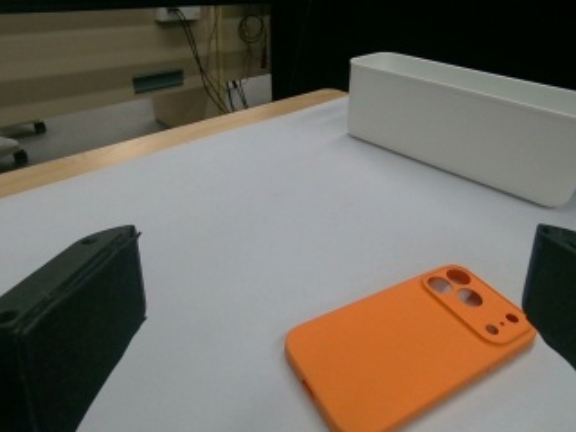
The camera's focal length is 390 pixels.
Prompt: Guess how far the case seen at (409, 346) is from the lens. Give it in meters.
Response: 0.228 meters

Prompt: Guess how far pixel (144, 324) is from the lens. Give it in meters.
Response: 0.245 meters

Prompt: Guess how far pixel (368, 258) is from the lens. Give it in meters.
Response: 0.311 meters

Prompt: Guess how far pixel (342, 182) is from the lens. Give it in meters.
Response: 0.412 meters

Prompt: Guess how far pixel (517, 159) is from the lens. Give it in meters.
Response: 0.382 meters

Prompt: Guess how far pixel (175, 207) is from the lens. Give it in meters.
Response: 0.358 meters

